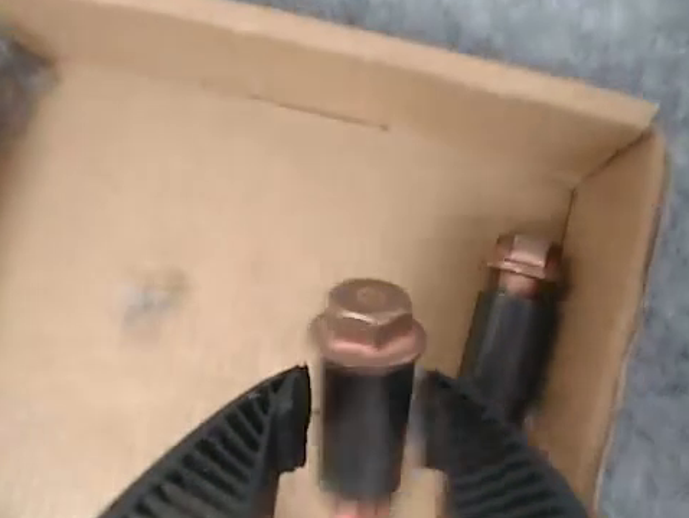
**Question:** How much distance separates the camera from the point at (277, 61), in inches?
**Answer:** The depth is 6.2 inches.

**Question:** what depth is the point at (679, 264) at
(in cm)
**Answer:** Approximately 16.8 centimetres.

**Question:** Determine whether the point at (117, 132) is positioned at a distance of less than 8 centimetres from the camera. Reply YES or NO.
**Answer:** NO

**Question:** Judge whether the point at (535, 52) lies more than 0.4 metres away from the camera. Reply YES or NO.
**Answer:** NO

